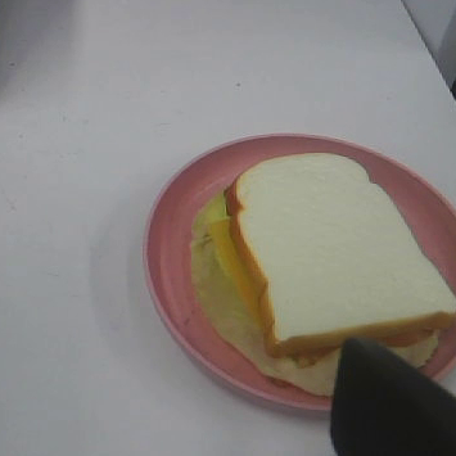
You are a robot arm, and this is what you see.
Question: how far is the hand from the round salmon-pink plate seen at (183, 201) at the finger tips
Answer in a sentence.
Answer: The straight-line distance between the gripper tips and the round salmon-pink plate seen at (183, 201) is 32.3 centimeters.

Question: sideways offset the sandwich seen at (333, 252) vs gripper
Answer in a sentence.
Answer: The lateral shift required before the jaws line up with the sandwich seen at (333, 252) is 11.0 centimeters right.

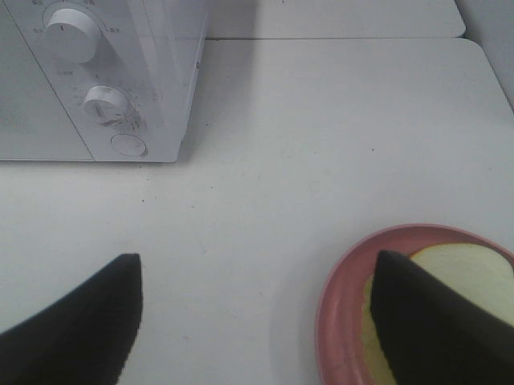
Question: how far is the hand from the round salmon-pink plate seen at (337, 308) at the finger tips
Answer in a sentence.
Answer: The straight-line distance between the gripper tips and the round salmon-pink plate seen at (337, 308) is 25.1 centimeters.

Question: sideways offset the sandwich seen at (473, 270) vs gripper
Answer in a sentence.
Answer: The lateral shift required before the jaws line up with the sandwich seen at (473, 270) is 17.8 centimeters right.

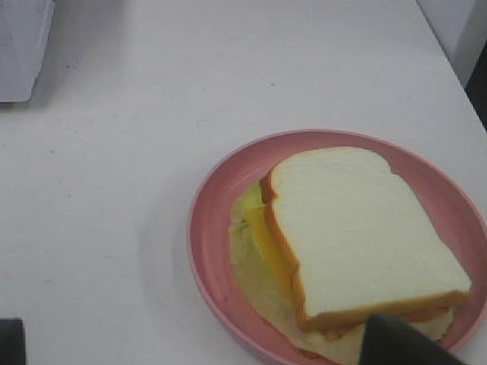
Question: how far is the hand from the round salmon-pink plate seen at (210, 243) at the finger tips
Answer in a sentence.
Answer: The straight-line distance between the gripper tips and the round salmon-pink plate seen at (210, 243) is 29.6 centimeters.

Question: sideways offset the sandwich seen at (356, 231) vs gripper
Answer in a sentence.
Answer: The lateral shift required before the jaws line up with the sandwich seen at (356, 231) is 10.9 centimeters right.

